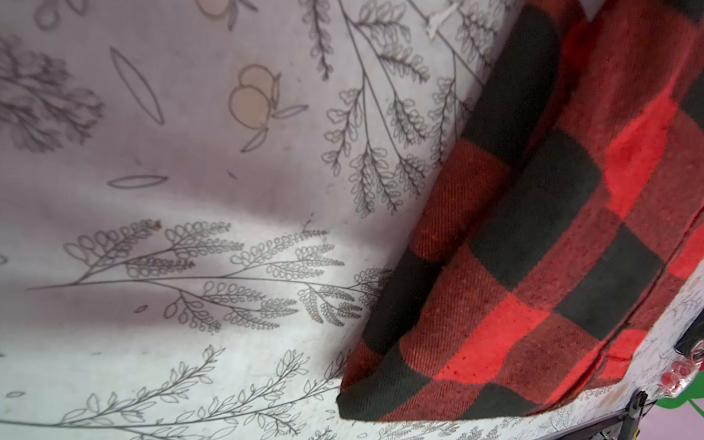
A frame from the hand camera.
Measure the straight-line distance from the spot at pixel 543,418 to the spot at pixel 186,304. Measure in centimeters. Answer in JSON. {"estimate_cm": 34.0}
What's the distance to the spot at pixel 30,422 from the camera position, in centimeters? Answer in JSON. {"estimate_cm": 10.2}
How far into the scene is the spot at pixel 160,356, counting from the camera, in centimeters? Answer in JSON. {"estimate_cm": 10.9}
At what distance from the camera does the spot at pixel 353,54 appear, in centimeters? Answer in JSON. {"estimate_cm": 9.6}
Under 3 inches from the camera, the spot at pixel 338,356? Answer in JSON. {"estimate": false}
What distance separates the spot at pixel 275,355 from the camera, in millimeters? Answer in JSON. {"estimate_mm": 127}
